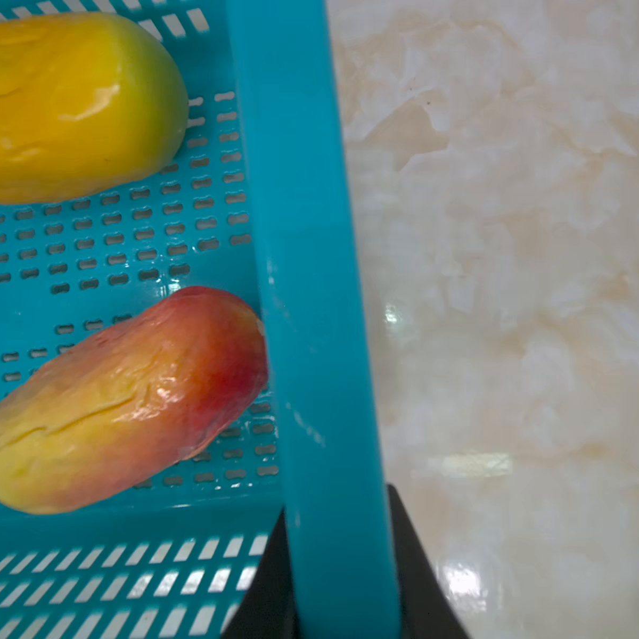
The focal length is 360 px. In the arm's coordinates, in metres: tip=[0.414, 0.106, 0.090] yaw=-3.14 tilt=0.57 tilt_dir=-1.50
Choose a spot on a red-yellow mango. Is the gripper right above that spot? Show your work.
Red-yellow mango: at (119, 403)
Going straight down, the gripper lands at: (354, 510)
Error right in the image ≈ -0.070 m
Error up in the image ≈ 0.024 m
Image right, in the arm's axes = (cos(yaw), sin(yaw)) = (cos(-3.14), sin(-3.14)) = (-1.000, -0.002)
Image up, in the arm's axes = (-sin(yaw), cos(yaw)) = (0.002, -1.000)
Move = error right × image right + error up × image up = -0.070 × (-1.000, -0.002) + 0.024 × (0.002, -1.000) = (0.070, -0.024) m
Goal = tip + move = (0.414, 0.106) + (0.070, -0.024) = (0.484, 0.082) m
Length of the move = √(0.070² + (-0.024)²) = 0.074 m
Lined up (within 0.02 m)? 0.074 ≥ 0.02, so no
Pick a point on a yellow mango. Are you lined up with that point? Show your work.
Yellow mango: at (25, 107)
Going straight down, the gripper lands at: (354, 510)
Error right in the image ≈ -0.107 m
Error up in the image ≈ 0.110 m
Image right, in the arm's axes = (cos(yaw), sin(yaw)) = (cos(-3.14), sin(-3.14)) = (-1.000, -0.002)
Image up, in the arm's axes = (-sin(yaw), cos(yaw)) = (0.002, -1.000)
Move = error right × image right + error up × image up = -0.107 × (-1.000, -0.002) + 0.110 × (0.002, -1.000) = (0.107, -0.110) m
Goal = tip + move = (0.414, 0.106) + (0.107, -0.110) = (0.521, -0.004) m
Length of the move = √(0.107² + (-0.110)²) = 0.153 m
Lined up (within 0.02 m)? 0.153 ≥ 0.02, so no
